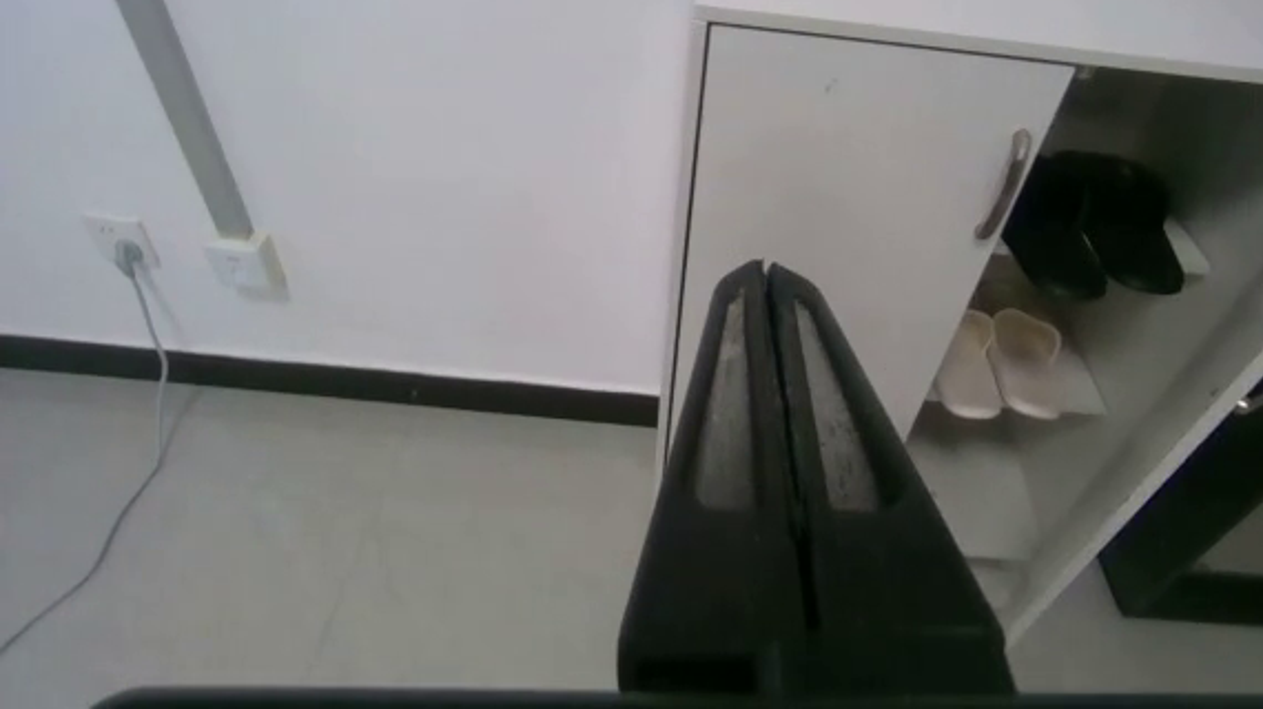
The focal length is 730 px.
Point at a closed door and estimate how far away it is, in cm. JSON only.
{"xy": [854, 200], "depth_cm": 55.7}
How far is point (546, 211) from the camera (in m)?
0.936
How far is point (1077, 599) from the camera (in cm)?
107.7
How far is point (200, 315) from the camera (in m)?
1.096
